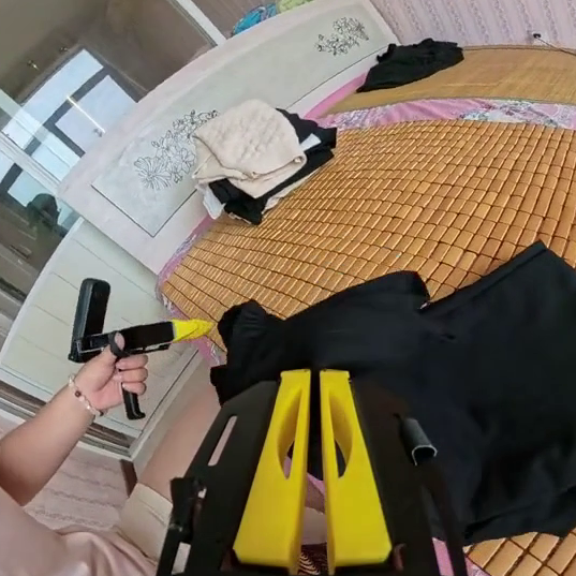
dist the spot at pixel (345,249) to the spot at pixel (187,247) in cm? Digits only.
67.3
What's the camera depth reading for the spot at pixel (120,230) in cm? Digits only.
99.4
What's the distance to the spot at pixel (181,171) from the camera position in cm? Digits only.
104.4
